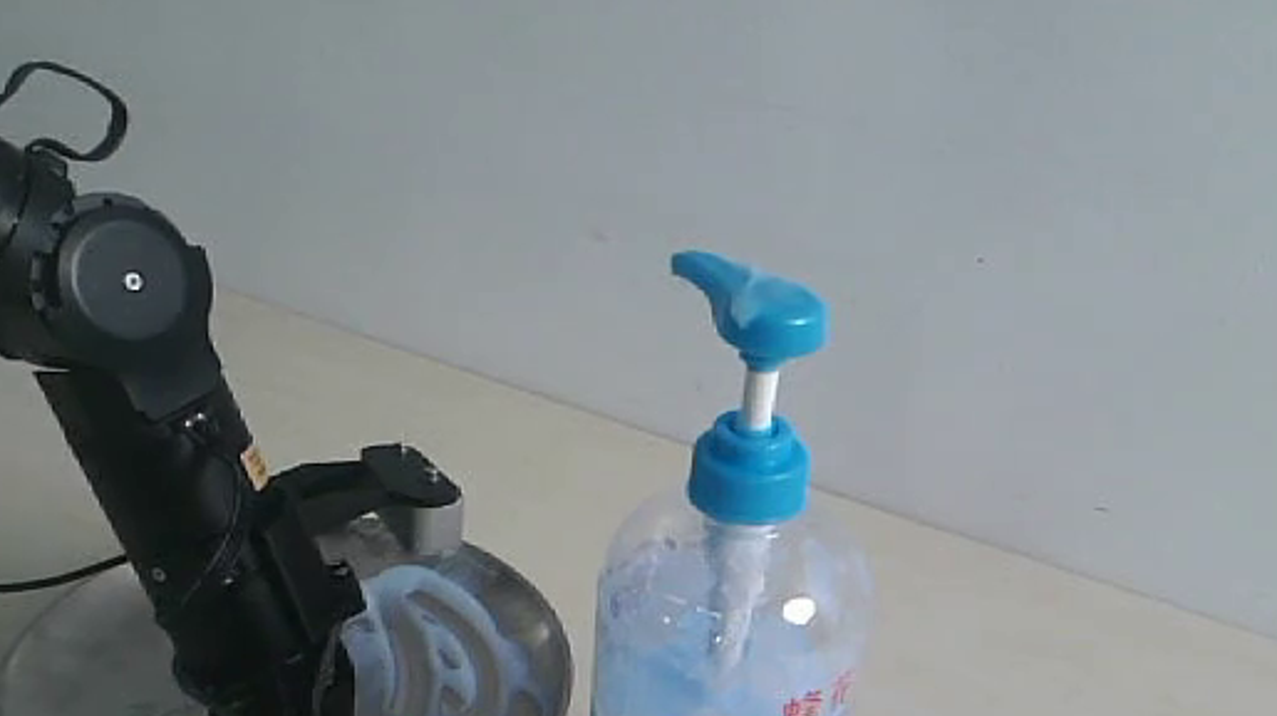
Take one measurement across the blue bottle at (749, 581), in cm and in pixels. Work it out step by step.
True span ≈ 8.5 cm
Edge pixels: (608, 555), (866, 604)
Span in pixels = √((866 - 608)² + (604 - 555)²) = 263 px
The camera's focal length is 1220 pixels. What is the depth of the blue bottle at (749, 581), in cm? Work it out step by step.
Distance from the camera = focal length × true span / span in pixels = 1220 × 8.5 / 263 = 39.4 cm
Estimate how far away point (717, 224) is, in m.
0.728
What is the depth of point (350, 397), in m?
0.847
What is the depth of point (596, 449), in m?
0.807
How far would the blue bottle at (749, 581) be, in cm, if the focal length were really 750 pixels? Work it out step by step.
Distance from the camera = focal length × true span / span in pixels = 750 × 8.5 / 263 = 24.2 cm
